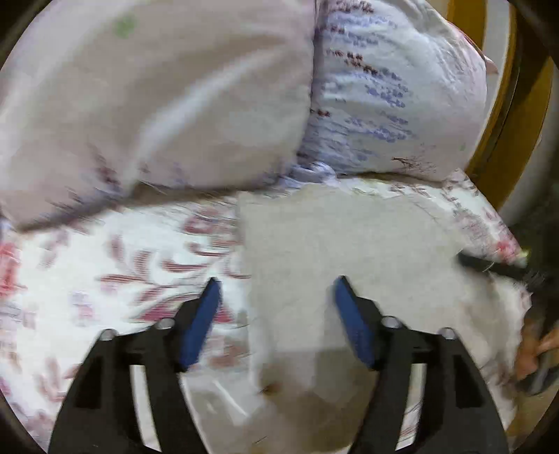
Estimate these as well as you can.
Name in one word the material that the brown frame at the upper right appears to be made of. Wood
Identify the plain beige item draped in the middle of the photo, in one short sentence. It is a piece of cloth.
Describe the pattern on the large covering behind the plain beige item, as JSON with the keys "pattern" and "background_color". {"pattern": "floral", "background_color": "white"}
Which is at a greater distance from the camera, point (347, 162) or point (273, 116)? point (347, 162)
